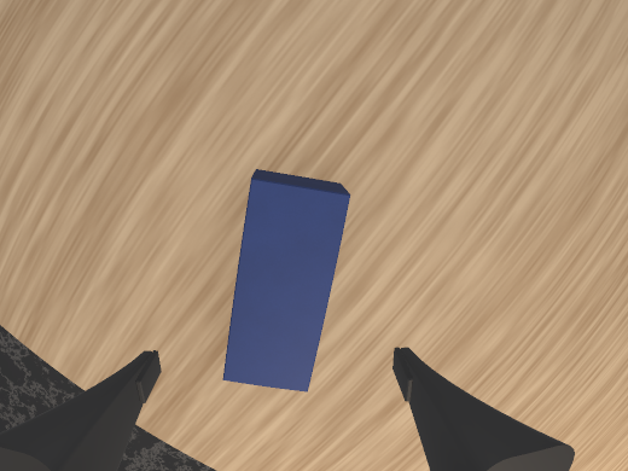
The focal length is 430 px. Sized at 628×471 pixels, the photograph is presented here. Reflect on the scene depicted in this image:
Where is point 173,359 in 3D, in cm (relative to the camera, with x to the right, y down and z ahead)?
(-9.2, 8.3, 26.9)

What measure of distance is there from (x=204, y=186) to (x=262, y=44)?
8.7 centimetres

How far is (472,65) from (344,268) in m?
0.145

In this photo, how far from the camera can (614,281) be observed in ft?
0.921

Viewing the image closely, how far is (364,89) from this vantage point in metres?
0.232

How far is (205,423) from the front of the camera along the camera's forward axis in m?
0.285

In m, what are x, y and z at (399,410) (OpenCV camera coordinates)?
(0.062, 0.127, 0.292)

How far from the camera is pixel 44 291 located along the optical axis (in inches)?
9.86

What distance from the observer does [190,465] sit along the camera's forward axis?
142.6 cm

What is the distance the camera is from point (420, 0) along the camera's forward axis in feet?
0.720

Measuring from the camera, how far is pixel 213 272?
254mm

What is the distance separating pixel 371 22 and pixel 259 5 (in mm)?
64

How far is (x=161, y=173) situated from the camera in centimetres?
23.6

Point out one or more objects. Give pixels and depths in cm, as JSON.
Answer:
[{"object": "block", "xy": [284, 279], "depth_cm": 21.8}]
